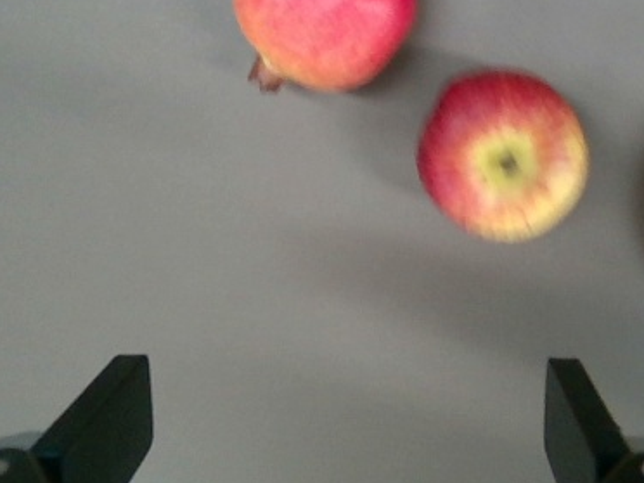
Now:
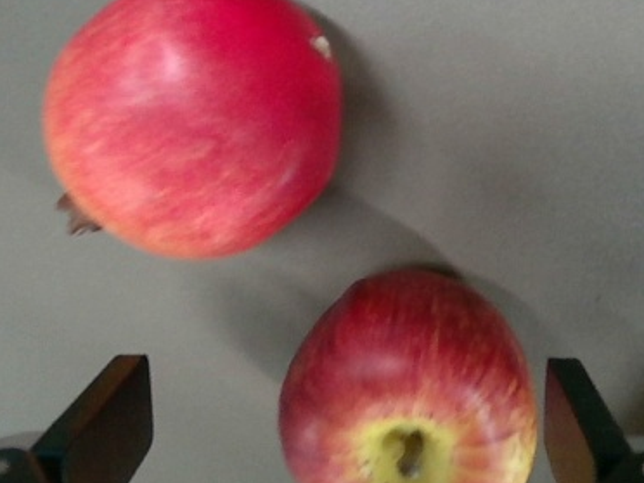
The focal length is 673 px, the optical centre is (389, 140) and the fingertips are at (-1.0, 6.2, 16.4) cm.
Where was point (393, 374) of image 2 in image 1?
[487, 110]
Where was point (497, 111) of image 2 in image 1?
out of view
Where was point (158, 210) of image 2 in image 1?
[322, 45]
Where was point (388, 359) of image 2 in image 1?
[482, 104]
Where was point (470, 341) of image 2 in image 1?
[529, 86]
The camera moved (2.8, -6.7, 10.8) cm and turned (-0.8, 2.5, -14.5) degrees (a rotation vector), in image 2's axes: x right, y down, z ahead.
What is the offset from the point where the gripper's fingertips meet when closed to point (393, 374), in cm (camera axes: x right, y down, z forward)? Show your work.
Match in image 1: (487, 110)
Lens distortion: small
Without the rotation = (487, 110) rotated by (0.8, -2.5, 14.5) degrees = (463, 123)
Parallax in y = 123 - 374 = -251 px
Pixels from centre = 123 - 140 = -17 px
Depth = (focal length * move down - pixels from centre * move ahead) / parallax = (673 * (-6.7) - (-17) * 10.8) / (-251) = (-4509.1 - (-183.6)) / (-251) = -4325.5 / (-251) = 17.2 cm
Right of the camera = (x - centre x) * depth / focal length = (393 - 389) * 17.2 / 673 = 0.1 cm
Down from the camera = (y - centre y) * depth / focal length = (374 - 140) * 17.2 / 673 = 6.0 cm
From the fingertips = (right, down, depth) - fingertips = (0.1, 6.0, 17.2) - (-1.0, 6.2, 16.4) = (1.1, -0.2, 0.8) cm
Between the fingers? maybe
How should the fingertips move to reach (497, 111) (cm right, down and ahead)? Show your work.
Match in image 1: out of view, so can't triangulate
Depth by eye ~ 21.7 cm
Right of the camera = (x - centre x) * depth / focal length = (497 - 389) * 21.7 / 673 = 3.5 cm
Down from the camera = (y - centre y) * depth / focal length = (111 - 140) * 21.7 / 673 = -0.9 cm
From the fingertips = (right, down, depth) - fingertips = (3.5, -0.9, 21.7) - (-1.0, 6.2, 16.4) = (4.5, -7.1, 5.3) cm
Between the fingers? no
